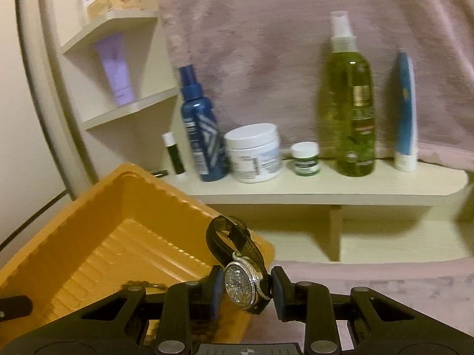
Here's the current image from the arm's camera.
The small green-labelled jar is approximately 30 mm in width.
Along the camera's viewing axis, the green bottle is 224 mm out.
Between the orange ribbed plastic tray and the dark strap near x=233, y=227, the one more in the foreground is the dark strap.
